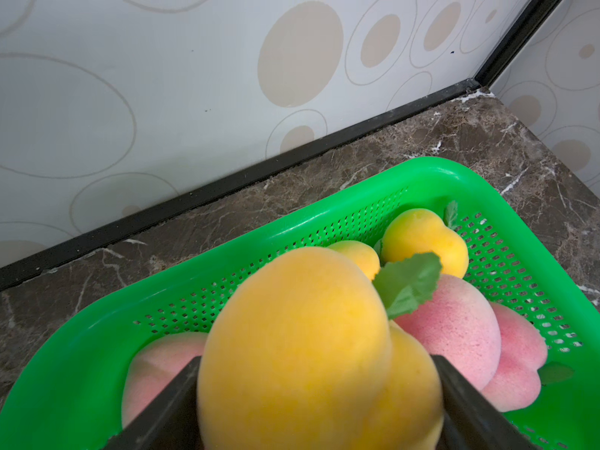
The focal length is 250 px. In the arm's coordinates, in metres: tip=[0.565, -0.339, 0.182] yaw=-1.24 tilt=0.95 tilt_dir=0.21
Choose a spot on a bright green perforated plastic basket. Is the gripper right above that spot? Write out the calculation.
Bright green perforated plastic basket: at (594, 411)
Where the gripper would land: (317, 366)
Offset right in the picture ≈ 0.231 m
Offset up in the picture ≈ -0.032 m
Picture right, in the arm's axes = (cos(yaw), sin(yaw)) = (cos(-1.24), sin(-1.24)) = (0.325, -0.946)
Picture up, in the arm's axes = (-sin(yaw), cos(yaw)) = (0.946, 0.325)
Move = offset right × picture right + offset up × picture up = 0.231 × (0.325, -0.946) + (-0.032) × (0.946, 0.325) = (0.045, -0.229) m
Goal = tip + move = (0.565, -0.339) + (0.045, -0.229) = (0.610, -0.568) m
Length of the move = √(0.045² + (-0.229)²) = 0.233 m
Lined up (within 0.02 m)? 0.233 ≥ 0.02, so no
